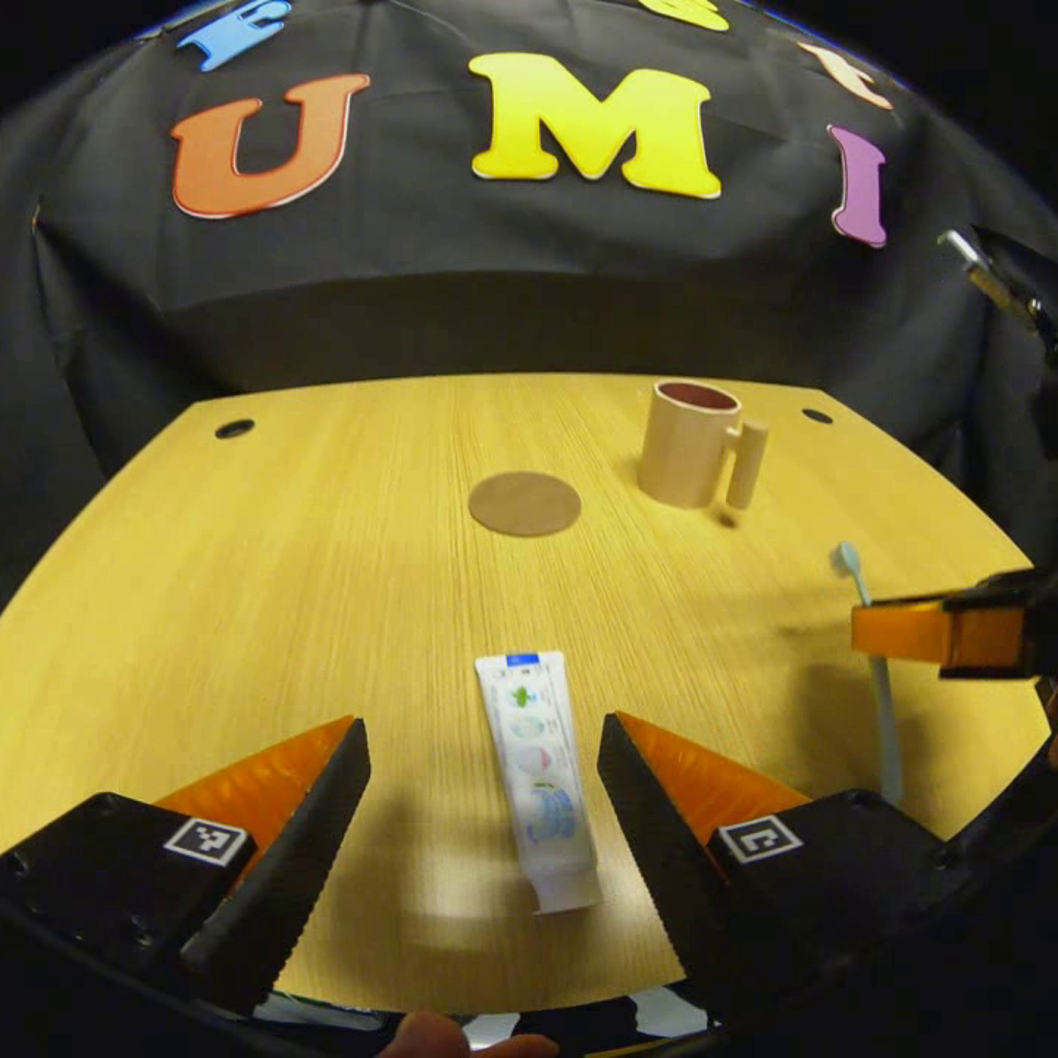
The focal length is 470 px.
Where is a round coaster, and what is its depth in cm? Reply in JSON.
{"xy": [525, 501], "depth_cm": 37.5}
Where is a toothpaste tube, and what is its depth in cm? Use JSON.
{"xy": [525, 678], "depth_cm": 23.2}
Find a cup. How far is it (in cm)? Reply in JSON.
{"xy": [694, 431], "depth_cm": 31.8}
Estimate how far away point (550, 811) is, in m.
0.172
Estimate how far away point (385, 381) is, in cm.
61.5
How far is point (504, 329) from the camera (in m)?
0.574
